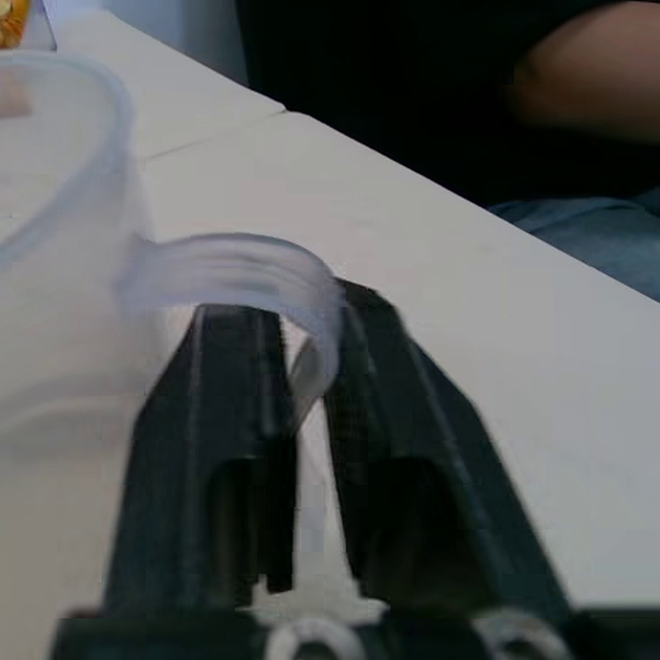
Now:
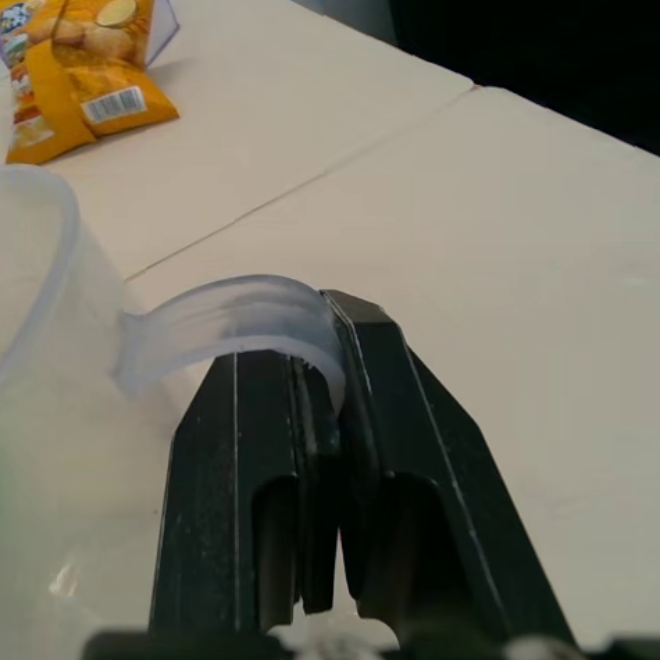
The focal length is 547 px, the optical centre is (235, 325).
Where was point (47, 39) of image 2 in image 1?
out of view
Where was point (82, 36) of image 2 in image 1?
out of view
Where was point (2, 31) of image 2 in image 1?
out of view
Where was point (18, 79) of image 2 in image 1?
out of view
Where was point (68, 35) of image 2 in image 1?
out of view
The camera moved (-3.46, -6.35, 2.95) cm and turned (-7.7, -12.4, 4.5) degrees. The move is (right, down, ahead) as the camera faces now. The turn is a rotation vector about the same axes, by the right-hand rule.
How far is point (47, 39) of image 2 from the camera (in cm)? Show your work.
Match in image 1: out of view, so can't triangulate
Estimated depth ≈ 35.9 cm
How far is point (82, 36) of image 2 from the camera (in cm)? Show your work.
Match in image 1: out of view, so can't triangulate
Estimated depth ≈ 36.2 cm
